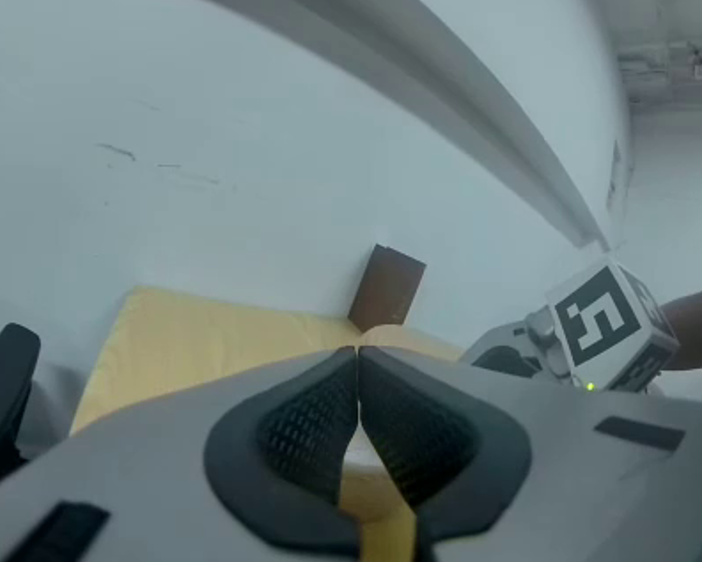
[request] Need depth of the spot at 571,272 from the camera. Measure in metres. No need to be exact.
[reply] Approximately 1.90 metres.
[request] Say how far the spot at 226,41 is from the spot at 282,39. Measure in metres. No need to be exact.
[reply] Approximately 0.12 metres.
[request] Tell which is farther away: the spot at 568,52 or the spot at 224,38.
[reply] The spot at 568,52.
